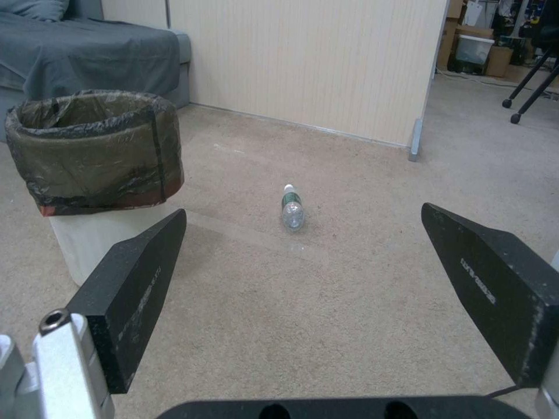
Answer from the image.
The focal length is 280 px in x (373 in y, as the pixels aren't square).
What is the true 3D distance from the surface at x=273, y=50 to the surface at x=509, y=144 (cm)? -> Roughly 129.4 centimeters
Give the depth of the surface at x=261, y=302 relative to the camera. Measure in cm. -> Roughly 55.8 centimeters
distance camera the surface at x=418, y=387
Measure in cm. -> Roughly 44.5 centimeters
